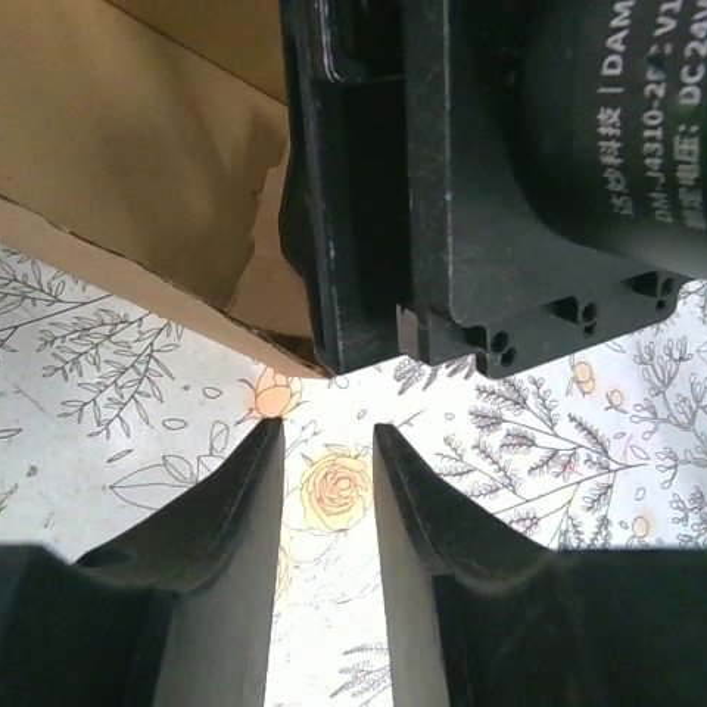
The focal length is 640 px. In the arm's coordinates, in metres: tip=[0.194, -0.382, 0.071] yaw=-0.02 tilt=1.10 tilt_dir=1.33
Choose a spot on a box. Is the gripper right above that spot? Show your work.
Box: pixel (69, 121)
Spot straight below the gripper: (256, 451)
Offset right in the picture ≈ -0.065 m
Offset up in the picture ≈ 0.103 m
Picture right, in the arm's axes = (cos(yaw), sin(yaw)) = (cos(-0.02), sin(-0.02)) = (1.000, -0.020)
Picture up, in the arm's axes = (-sin(yaw), cos(yaw)) = (0.020, 1.000)
Move = offset right * picture right + offset up * picture up = -0.065 * (1.000, -0.020) + 0.103 * (0.020, 1.000) = (-0.063, 0.104) m
Goal = tip + move = (0.194, -0.382) + (-0.063, 0.104) = (0.131, -0.278) m
Length of the move = sqrt((-0.063)^2 + 0.104^2) = 0.122 m
Lined up (within 0.02 m)? 0.122 >= 0.02, so no
